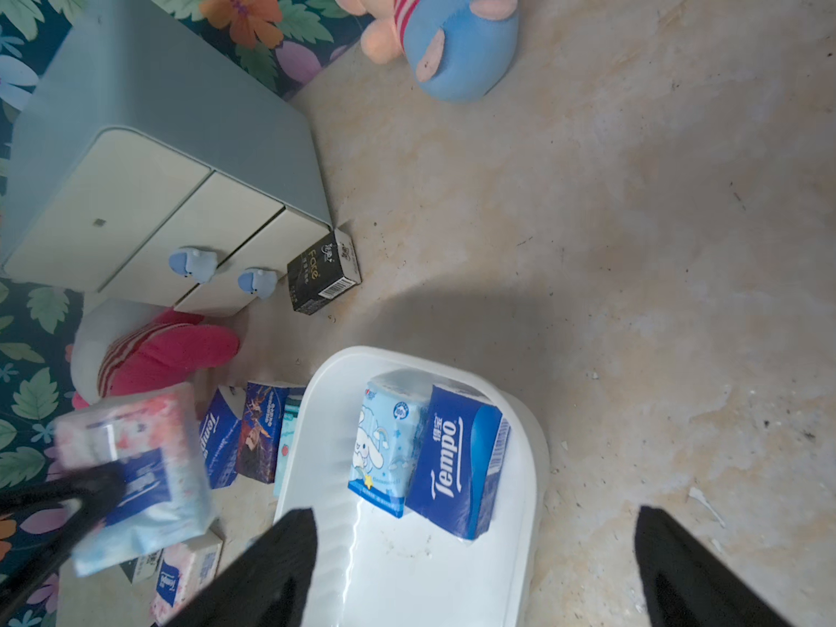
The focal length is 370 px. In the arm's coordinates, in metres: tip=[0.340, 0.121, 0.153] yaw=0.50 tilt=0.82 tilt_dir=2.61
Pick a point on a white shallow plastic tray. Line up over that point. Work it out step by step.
White shallow plastic tray: at (413, 591)
Going straight down, the gripper lands at: (580, 462)
Offset right in the image ≈ -0.117 m
Offset up in the image ≈ -0.087 m
Image right, in the arm's axes = (cos(yaw), sin(yaw)) = (cos(0.50), sin(0.50)) = (0.878, 0.479)
Image up, in the arm's axes = (-sin(yaw), cos(yaw)) = (-0.479, 0.878)
Move = offset right · image right + offset up · image up = -0.117 · (0.878, 0.479) + (-0.087) · (-0.479, 0.878) = (-0.061, -0.132) m
Goal = tip + move = (0.340, 0.121) + (-0.061, -0.132) = (0.279, -0.011) m
Distance to move = √((-0.061)² + (-0.132)²) = 0.145 m
Lined up before the move (within 0.02 m)? 0.145 ≥ 0.02, so no
